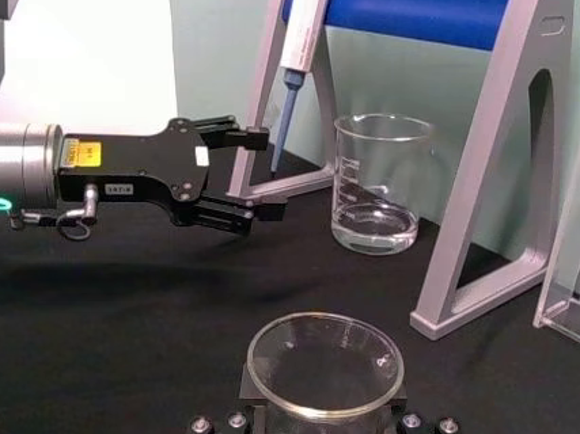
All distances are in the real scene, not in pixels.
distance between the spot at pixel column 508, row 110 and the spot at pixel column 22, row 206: 325 mm.
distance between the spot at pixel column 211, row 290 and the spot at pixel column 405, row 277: 171 mm.
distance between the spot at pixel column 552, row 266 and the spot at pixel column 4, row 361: 397 mm.
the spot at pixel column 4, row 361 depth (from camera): 364 mm.
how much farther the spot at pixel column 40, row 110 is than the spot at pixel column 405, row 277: 501 mm.
